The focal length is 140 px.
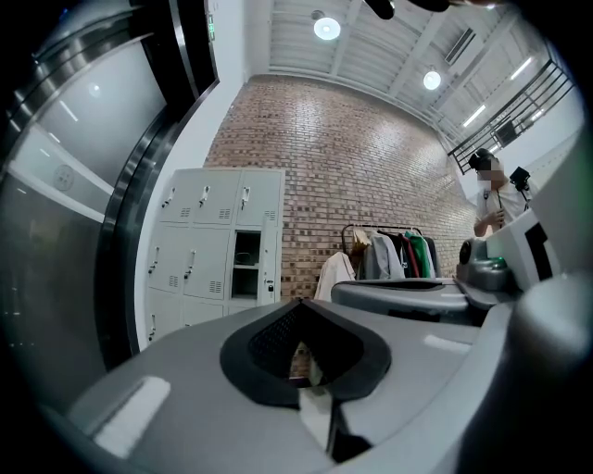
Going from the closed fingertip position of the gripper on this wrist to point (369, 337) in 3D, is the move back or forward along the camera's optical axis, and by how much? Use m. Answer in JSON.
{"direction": "back", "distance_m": 0.056}

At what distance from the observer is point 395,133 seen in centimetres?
213.5

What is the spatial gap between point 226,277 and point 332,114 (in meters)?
2.81

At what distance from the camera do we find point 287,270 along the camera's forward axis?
1.20 meters

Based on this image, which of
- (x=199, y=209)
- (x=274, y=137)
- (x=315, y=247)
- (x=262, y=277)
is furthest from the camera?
(x=274, y=137)

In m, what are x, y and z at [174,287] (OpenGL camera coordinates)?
(-0.741, -0.316, -0.657)

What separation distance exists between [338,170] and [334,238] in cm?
86.1

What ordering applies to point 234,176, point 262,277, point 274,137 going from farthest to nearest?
point 274,137
point 234,176
point 262,277

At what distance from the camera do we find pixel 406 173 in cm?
181.1

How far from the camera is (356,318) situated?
0.235 feet

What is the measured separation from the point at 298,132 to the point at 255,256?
5.752 ft

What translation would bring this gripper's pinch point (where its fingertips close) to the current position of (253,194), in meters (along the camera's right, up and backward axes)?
(-0.299, 0.324, -0.777)

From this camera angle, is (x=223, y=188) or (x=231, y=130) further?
(x=231, y=130)

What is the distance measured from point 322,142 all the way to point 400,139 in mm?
1931

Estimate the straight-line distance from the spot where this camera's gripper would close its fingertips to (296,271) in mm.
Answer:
1128

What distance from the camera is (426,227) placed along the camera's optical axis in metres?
1.59

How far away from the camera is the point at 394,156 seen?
1872 mm

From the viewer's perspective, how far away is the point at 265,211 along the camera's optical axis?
869mm

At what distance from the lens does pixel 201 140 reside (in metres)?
1.18

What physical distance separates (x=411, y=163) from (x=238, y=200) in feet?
9.47

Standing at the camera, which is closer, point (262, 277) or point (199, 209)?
point (262, 277)

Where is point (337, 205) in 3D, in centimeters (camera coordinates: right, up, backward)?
(43.2, 32.5, -143.9)

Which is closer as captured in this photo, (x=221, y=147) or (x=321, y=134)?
(x=221, y=147)

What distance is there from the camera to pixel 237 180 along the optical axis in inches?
35.41

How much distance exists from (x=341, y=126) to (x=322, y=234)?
1.89 m

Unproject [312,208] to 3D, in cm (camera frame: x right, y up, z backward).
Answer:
(15.6, 26.9, -138.4)

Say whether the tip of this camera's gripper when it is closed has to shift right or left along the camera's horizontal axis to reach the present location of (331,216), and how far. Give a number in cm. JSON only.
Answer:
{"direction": "right", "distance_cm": 33.9}
